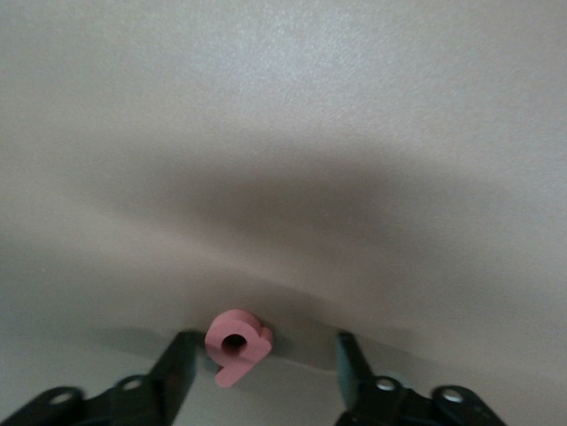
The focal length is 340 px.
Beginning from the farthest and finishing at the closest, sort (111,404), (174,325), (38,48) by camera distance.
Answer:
(174,325), (38,48), (111,404)

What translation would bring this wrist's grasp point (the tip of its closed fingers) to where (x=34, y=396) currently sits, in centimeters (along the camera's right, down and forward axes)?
(-11.2, 2.5, 0.2)

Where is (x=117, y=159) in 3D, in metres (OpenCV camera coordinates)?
(-0.066, -0.023, 0.134)

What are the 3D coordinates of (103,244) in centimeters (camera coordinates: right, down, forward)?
(-7.7, 1.2, 14.4)

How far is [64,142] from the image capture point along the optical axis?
5.26 inches

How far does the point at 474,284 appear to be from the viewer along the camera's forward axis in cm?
14.0

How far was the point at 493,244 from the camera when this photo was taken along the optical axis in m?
0.135

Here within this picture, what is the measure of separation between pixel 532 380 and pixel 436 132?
118 mm

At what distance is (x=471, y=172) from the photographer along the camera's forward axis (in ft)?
0.422

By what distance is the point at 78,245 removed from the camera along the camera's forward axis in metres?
0.144

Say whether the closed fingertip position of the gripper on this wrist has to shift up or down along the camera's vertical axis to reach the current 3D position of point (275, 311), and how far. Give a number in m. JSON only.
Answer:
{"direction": "up", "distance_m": 0.021}

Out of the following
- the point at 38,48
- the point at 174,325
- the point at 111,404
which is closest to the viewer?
the point at 111,404

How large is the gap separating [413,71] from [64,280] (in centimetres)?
16.5

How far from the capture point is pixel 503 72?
0.392 ft

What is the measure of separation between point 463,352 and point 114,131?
171 millimetres

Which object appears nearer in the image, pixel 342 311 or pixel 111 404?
pixel 111 404

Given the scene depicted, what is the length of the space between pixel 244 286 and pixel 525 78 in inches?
5.14

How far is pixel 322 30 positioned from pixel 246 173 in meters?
0.057

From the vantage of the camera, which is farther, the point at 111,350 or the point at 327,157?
the point at 111,350

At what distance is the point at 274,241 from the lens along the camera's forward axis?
140 millimetres

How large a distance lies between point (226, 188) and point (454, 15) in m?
0.101

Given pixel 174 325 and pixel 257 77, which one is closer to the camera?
pixel 257 77

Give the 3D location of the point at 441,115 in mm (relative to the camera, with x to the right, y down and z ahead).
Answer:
(56, -37, 124)

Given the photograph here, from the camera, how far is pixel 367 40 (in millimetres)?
119

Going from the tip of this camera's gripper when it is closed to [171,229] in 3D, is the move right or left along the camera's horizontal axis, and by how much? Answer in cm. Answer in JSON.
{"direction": "left", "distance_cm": 3.7}

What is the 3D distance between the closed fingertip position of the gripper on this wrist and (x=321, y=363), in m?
0.028

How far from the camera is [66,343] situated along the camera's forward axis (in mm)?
157
